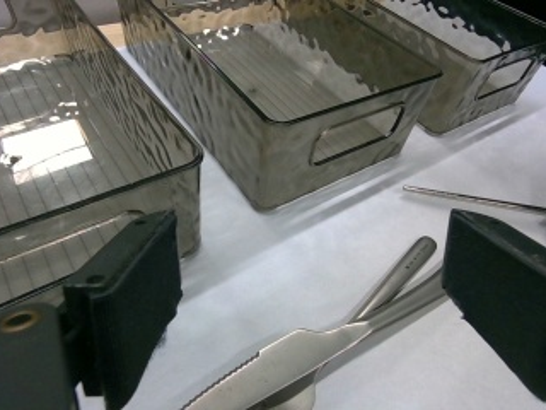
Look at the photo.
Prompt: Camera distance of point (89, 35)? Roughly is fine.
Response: From the lens, point (89, 35) is about 0.26 m away.

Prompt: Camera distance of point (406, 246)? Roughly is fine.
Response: From the lens, point (406, 246) is about 0.25 m away.

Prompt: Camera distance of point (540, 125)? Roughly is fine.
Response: From the lens, point (540, 125) is about 0.38 m away.

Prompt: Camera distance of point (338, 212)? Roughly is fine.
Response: From the lens, point (338, 212) is about 0.26 m away.

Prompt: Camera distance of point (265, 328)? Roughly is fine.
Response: From the lens, point (265, 328) is about 0.20 m away.

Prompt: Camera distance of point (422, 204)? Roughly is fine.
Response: From the lens, point (422, 204) is about 0.28 m away.

